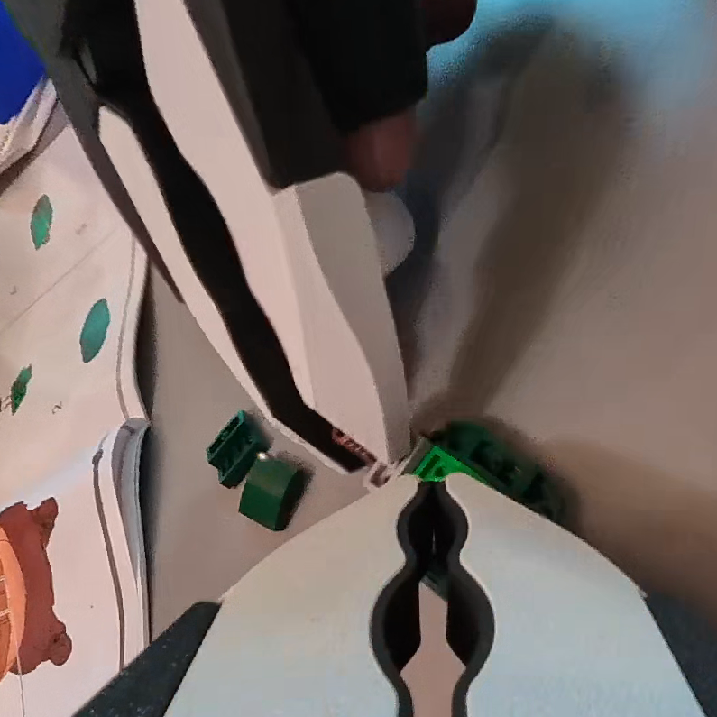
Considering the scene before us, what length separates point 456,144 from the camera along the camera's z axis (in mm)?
201

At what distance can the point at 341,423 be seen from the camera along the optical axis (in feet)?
0.482

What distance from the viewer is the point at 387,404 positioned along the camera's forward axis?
5.67 inches

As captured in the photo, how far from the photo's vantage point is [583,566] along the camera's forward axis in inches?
3.71

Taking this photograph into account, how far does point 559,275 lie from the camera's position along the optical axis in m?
0.160
